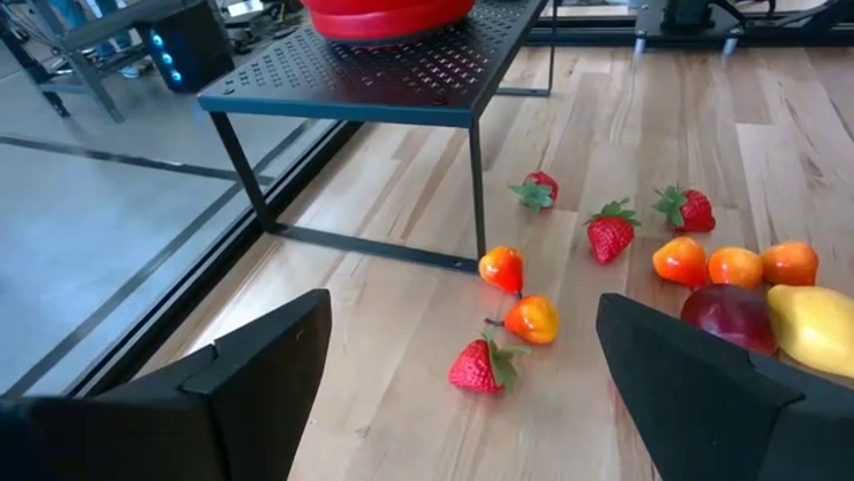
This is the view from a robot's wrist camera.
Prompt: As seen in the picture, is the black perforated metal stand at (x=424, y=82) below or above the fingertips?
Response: Above.

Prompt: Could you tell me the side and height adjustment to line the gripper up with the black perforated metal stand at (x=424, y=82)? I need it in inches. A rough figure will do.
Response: left: 1; up: 2

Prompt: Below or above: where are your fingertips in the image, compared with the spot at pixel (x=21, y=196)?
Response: Below.

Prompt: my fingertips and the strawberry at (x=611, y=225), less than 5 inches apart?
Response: No.

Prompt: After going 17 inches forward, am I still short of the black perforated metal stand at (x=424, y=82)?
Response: No.

